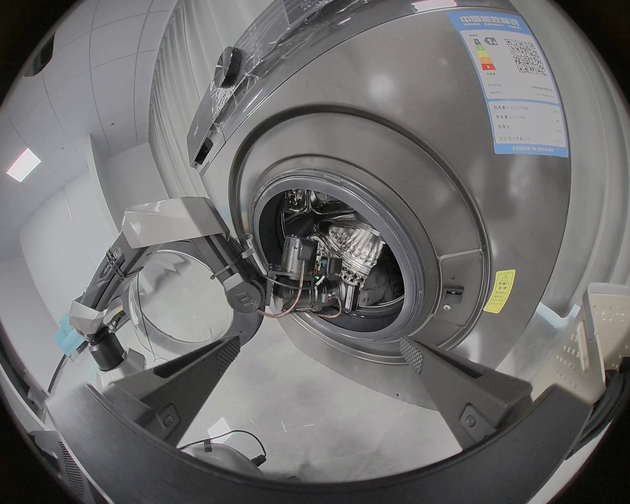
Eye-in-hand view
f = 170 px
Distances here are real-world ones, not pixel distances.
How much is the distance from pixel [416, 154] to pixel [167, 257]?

18.8 inches

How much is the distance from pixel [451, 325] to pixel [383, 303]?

6.8 inches

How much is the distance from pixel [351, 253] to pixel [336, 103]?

19.0 inches

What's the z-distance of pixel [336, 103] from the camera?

4.7 inches

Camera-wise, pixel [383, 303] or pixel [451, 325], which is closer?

Pixel [451, 325]

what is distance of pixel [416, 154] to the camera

4.3 inches

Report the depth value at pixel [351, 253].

22.4 inches

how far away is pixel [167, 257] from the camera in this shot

12.5 inches

